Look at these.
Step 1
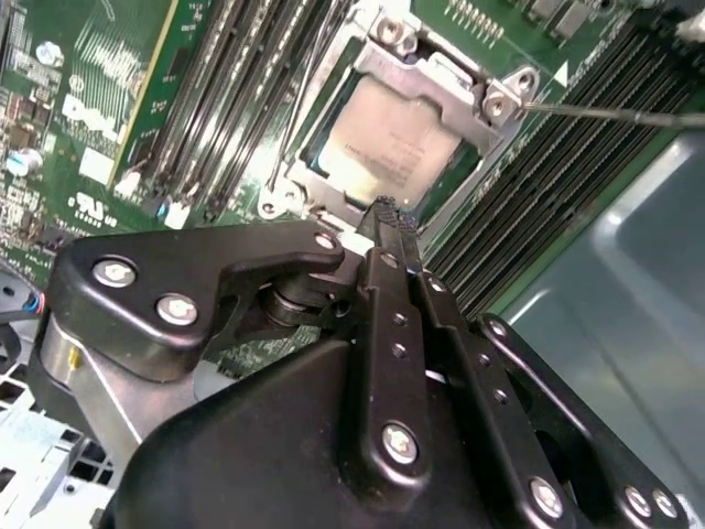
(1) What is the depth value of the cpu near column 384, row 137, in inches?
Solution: 6.4
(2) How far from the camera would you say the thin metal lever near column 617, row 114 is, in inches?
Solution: 6.3
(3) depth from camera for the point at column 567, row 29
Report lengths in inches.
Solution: 5.7
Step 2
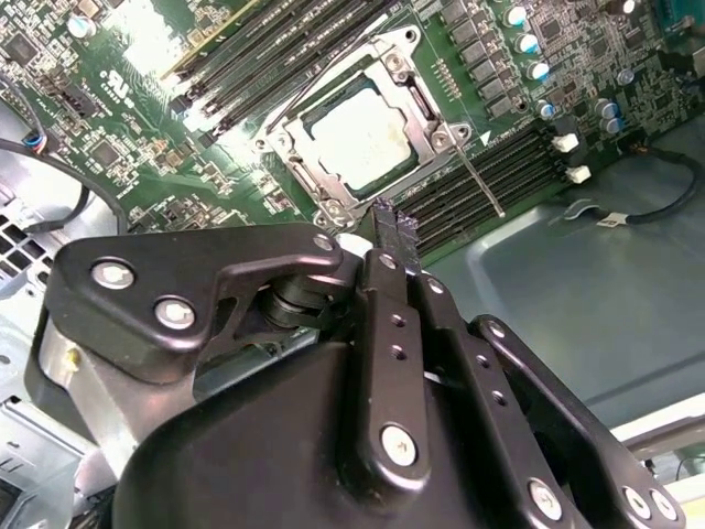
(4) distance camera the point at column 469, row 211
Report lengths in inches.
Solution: 10.1
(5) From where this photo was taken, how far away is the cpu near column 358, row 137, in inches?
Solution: 8.9
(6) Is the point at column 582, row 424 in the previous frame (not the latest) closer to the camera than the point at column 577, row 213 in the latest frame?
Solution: yes
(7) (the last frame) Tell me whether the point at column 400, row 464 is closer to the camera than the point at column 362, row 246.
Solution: yes
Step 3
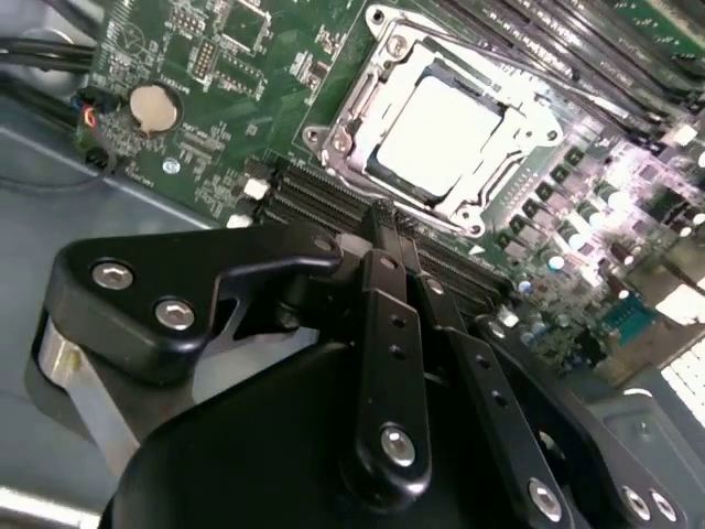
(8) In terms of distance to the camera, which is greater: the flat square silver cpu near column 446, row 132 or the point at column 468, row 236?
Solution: point at column 468, row 236
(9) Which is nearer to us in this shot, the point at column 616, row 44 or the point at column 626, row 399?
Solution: point at column 616, row 44
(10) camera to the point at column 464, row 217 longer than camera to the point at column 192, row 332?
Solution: yes
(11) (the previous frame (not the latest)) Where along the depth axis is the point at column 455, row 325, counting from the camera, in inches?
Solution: 4.2
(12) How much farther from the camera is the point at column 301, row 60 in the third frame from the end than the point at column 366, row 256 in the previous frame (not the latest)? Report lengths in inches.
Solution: 1.3
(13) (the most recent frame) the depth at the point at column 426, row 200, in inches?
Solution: 8.4
